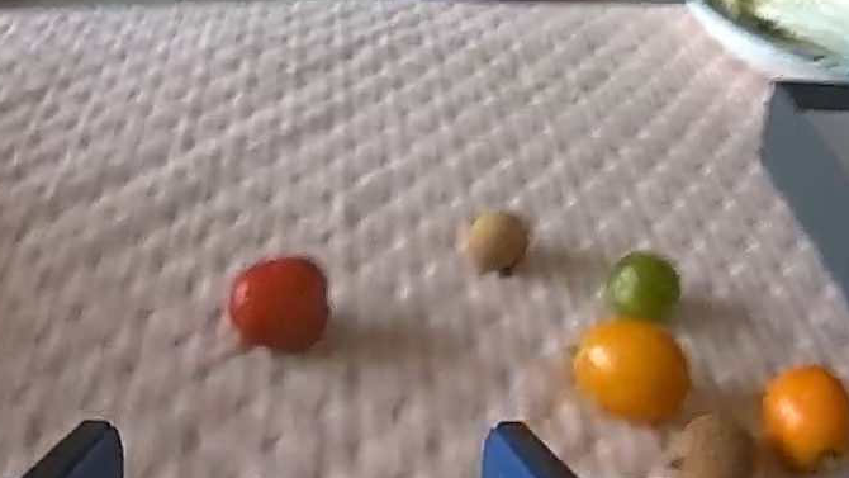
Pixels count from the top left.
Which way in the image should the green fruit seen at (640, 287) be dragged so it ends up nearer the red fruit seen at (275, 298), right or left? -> left
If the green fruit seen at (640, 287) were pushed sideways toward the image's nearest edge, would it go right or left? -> right
